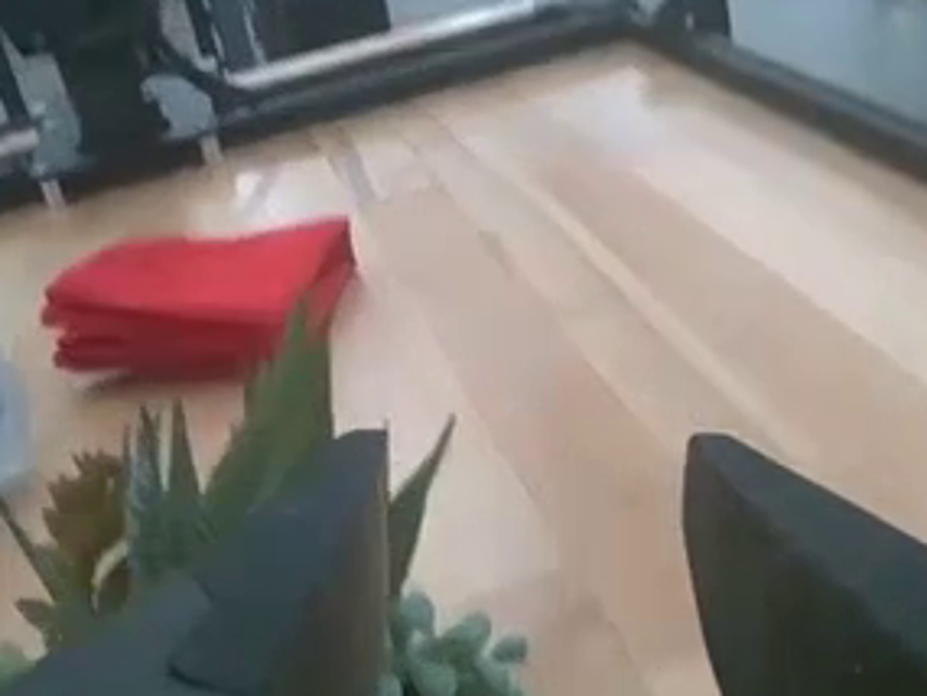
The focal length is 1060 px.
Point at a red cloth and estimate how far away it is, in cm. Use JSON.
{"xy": [167, 307], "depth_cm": 46.5}
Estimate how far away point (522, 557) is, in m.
0.339
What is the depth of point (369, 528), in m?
0.085
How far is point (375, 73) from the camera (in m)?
0.802
